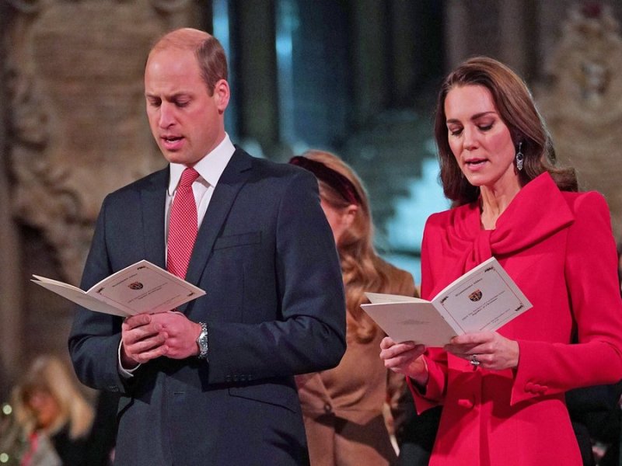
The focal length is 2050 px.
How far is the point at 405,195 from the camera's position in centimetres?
1334

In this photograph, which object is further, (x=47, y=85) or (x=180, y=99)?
(x=47, y=85)

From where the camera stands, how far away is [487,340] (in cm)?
478

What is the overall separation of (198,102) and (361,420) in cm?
230

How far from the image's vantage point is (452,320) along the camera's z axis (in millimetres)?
4680

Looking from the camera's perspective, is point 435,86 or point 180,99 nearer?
point 180,99

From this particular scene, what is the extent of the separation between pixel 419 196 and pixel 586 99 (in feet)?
4.38

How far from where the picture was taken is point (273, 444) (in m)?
4.88

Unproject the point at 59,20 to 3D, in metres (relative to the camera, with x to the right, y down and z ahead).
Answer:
(-1.62, -1.37, 13.19)

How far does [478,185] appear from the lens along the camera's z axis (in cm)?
541

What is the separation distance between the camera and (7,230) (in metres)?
13.1

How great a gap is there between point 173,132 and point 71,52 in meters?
8.22

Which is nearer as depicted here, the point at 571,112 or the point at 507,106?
the point at 507,106

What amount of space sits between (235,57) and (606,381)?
28.7ft

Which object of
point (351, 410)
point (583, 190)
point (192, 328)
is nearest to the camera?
point (192, 328)

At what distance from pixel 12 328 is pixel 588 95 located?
4.09 metres

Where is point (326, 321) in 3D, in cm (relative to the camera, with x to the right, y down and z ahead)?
(4, 21, 493)

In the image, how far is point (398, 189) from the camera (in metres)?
13.4

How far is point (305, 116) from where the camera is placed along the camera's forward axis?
44.8 ft

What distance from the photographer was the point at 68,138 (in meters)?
13.2

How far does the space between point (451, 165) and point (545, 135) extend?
0.39 meters

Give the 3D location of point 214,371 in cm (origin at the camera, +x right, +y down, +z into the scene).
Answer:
(-22, 32, 477)

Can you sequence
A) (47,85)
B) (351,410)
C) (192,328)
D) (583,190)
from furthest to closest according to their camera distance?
(47,85) → (351,410) → (583,190) → (192,328)
